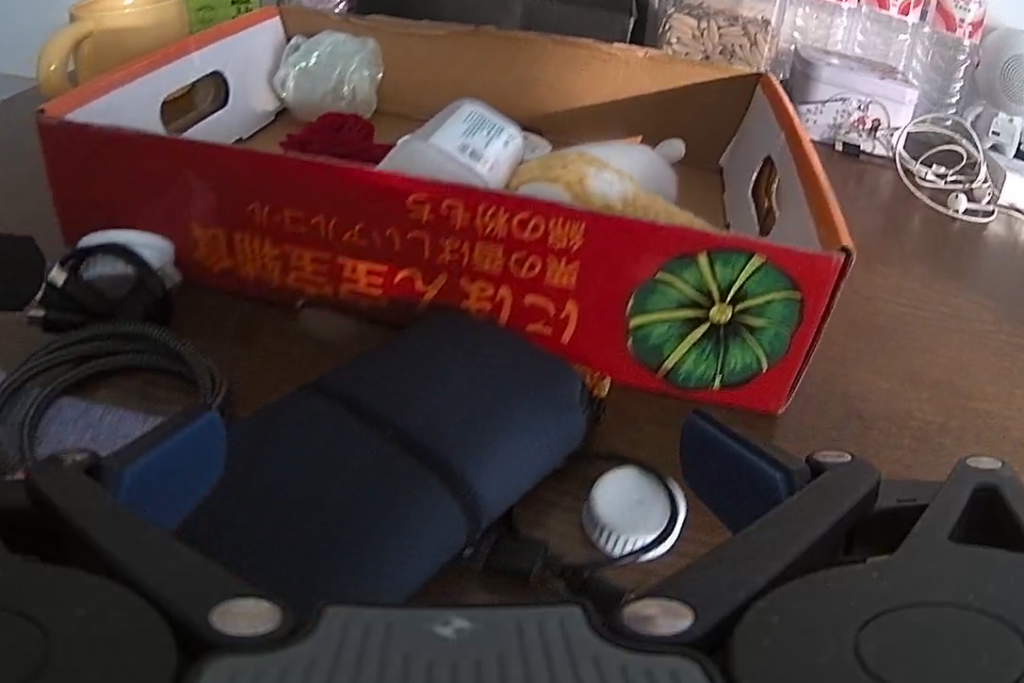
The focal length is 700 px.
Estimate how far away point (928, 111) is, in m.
0.529
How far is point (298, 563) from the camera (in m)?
0.142
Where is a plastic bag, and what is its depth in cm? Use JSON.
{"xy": [330, 70], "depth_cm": 41.0}
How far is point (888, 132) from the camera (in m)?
0.479
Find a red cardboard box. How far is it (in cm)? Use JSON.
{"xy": [168, 147], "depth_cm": 24.9}
